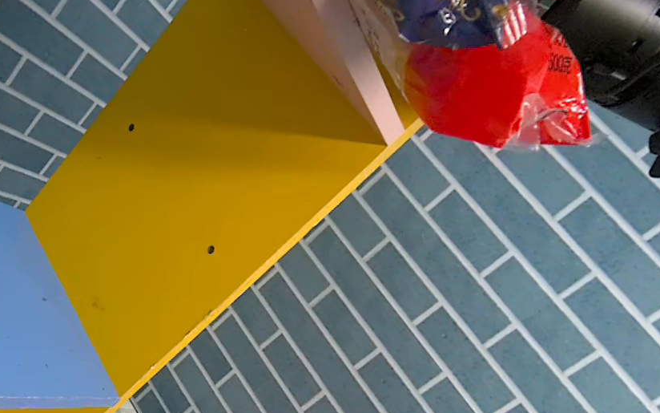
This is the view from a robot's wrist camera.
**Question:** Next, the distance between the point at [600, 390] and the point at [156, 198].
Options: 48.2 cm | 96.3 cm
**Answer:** 48.2 cm

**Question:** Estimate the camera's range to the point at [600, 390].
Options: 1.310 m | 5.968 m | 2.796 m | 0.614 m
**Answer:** 0.614 m

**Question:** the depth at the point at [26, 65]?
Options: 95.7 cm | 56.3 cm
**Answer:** 56.3 cm

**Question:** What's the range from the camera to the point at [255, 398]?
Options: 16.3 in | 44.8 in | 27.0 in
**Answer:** 27.0 in

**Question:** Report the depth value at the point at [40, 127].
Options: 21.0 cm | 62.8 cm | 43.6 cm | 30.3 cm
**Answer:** 62.8 cm

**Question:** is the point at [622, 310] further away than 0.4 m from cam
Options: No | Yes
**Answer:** Yes

